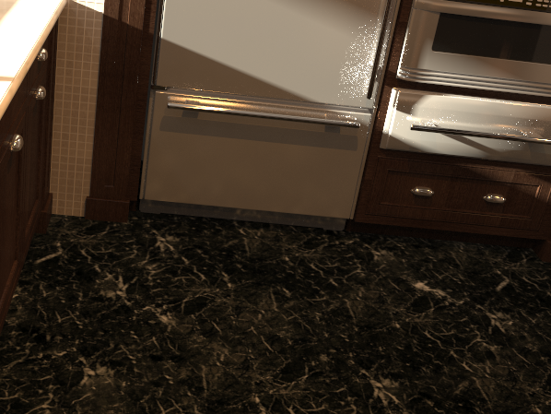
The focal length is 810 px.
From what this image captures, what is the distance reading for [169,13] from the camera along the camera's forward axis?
3019mm

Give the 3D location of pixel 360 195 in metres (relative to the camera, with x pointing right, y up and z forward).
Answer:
(0.36, 0.05, 3.46)

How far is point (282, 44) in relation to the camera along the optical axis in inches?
123

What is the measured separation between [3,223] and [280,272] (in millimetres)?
1233

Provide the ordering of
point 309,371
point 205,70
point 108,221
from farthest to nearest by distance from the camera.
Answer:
point 108,221
point 205,70
point 309,371

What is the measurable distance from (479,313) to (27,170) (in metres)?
1.76

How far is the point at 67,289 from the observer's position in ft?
9.34

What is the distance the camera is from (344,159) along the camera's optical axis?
3.37 m

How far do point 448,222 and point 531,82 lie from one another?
68cm

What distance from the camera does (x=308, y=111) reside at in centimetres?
326

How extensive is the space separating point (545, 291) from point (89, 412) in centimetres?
198

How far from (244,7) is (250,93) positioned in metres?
0.34

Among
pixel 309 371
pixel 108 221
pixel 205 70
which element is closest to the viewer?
pixel 309 371

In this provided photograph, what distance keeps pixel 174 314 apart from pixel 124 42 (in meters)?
1.05

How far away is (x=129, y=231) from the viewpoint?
10.8 feet

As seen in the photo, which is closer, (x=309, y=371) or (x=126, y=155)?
(x=309, y=371)

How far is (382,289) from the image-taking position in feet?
10.6

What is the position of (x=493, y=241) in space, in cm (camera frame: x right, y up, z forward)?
(97, -15, 374)

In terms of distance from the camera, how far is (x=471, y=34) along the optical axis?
3172 mm

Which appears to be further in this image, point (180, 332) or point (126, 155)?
point (126, 155)

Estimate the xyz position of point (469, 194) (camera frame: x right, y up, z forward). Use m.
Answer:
(0.82, 0.06, 3.52)

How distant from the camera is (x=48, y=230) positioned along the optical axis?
319 cm

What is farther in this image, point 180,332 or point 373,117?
point 373,117
